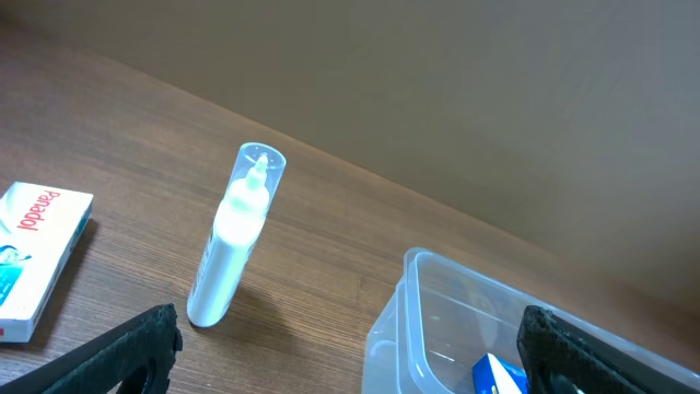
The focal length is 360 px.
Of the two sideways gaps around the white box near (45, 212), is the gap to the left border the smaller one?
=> Yes.
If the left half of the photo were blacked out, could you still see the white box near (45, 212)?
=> No.
